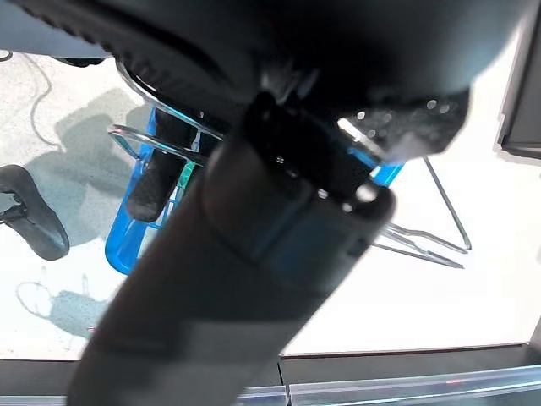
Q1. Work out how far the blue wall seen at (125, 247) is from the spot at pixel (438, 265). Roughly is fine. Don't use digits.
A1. sixty-seven centimetres

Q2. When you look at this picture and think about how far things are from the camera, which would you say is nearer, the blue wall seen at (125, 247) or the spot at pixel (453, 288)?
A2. the blue wall seen at (125, 247)

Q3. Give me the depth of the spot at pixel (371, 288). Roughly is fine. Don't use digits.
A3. sixty-one centimetres

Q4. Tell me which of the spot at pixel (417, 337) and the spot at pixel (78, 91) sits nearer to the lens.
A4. the spot at pixel (78, 91)

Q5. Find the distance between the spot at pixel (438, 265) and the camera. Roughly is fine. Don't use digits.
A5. sixty-two centimetres

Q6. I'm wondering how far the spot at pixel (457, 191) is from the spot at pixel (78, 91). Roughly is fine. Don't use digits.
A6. seventy-eight centimetres

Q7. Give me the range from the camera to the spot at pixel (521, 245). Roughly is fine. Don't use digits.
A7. sixty-five centimetres

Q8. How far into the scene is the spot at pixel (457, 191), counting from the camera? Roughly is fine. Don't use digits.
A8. fifty-eight centimetres

